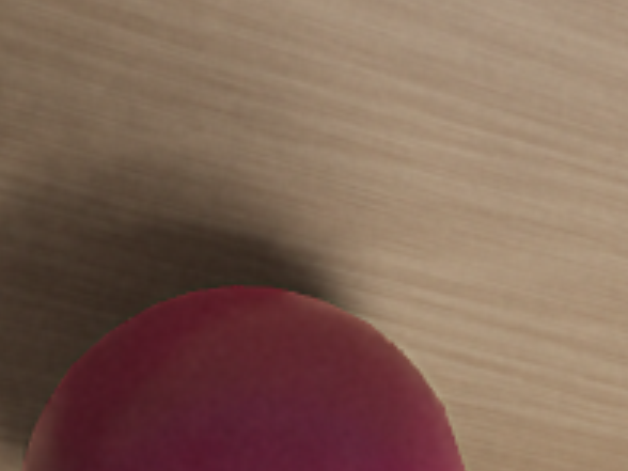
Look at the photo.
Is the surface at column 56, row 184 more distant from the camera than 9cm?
yes
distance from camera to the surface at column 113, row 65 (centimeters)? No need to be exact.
20cm or so.
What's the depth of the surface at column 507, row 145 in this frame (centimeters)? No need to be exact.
Close to 21cm.
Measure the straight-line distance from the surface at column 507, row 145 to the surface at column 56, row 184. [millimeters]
Around 70mm, point to point.
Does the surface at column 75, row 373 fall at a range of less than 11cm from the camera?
no
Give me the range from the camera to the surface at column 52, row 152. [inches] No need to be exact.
The surface at column 52, row 152 sits about 8in away.
